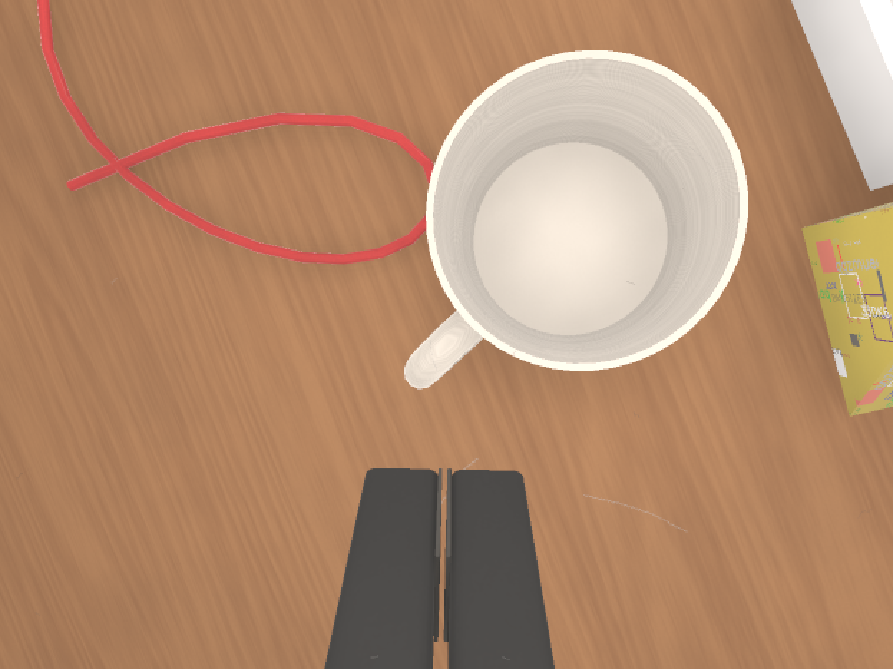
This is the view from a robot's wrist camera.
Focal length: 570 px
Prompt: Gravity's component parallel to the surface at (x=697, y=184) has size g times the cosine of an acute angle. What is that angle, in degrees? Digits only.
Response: 1

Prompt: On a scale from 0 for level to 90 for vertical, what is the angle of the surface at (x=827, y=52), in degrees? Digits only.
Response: 90

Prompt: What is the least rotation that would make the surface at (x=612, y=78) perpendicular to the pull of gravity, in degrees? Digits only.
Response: 90

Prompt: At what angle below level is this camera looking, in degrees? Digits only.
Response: 79

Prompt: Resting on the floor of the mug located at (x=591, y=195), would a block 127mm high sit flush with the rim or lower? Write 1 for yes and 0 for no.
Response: 0

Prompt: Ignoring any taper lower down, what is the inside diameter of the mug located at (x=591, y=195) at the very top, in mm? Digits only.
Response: 69

